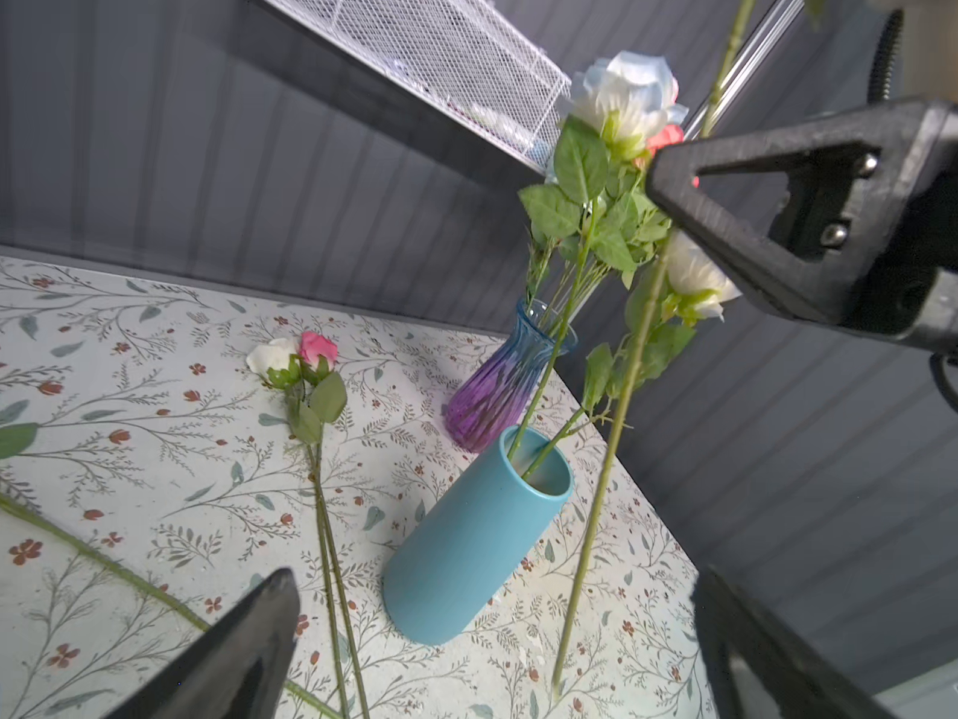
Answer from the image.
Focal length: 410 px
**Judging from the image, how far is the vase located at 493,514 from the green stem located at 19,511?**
roughly 35.4 centimetres

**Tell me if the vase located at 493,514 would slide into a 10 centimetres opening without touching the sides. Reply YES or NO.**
YES

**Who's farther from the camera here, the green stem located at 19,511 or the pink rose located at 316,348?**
the pink rose

